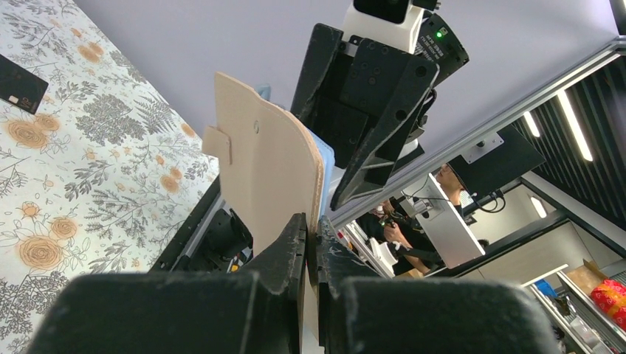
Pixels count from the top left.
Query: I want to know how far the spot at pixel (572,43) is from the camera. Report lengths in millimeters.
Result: 725
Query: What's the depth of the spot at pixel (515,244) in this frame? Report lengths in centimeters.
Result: 448.0
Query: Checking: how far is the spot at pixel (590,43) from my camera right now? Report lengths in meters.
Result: 0.724
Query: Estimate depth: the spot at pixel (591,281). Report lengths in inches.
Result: 137.0
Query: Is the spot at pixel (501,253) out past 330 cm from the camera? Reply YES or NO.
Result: YES
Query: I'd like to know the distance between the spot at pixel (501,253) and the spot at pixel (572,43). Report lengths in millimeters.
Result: 4550
